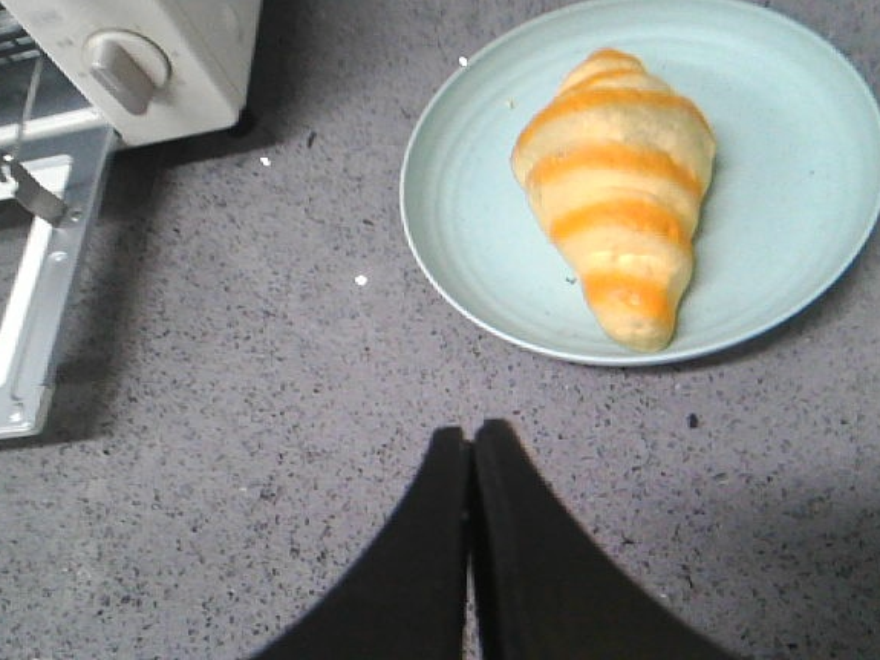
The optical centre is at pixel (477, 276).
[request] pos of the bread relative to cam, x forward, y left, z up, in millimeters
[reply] 292, -53, 44
